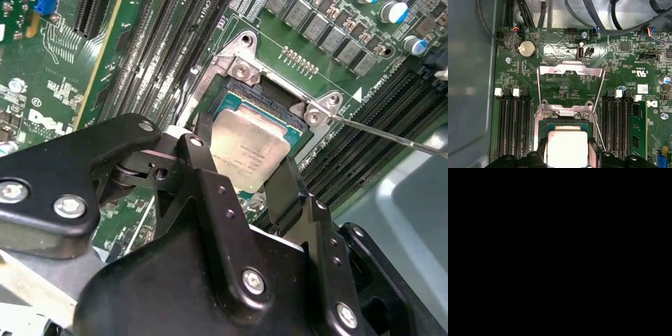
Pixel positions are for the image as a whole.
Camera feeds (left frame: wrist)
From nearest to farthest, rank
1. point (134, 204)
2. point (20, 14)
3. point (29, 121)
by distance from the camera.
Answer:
point (20, 14), point (29, 121), point (134, 204)

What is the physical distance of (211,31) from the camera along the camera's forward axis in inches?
5.12

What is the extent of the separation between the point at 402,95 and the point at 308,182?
7.0 centimetres

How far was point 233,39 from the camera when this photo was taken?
13.2 cm

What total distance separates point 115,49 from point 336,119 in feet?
0.36

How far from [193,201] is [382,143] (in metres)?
0.13

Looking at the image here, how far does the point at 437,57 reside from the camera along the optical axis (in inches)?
4.76

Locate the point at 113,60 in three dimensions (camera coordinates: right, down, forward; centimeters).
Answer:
(-5.0, -4.8, 12.6)

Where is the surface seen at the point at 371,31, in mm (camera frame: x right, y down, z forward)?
(70, -64, 129)

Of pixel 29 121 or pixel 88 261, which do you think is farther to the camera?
pixel 29 121

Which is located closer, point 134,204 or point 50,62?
point 50,62

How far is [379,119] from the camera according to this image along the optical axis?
152 millimetres

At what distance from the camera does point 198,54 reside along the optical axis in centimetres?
13.6

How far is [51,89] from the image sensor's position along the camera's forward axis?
0.15 meters

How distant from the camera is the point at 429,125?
0.15 metres

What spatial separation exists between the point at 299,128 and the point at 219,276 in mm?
109

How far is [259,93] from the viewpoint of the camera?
14.5cm
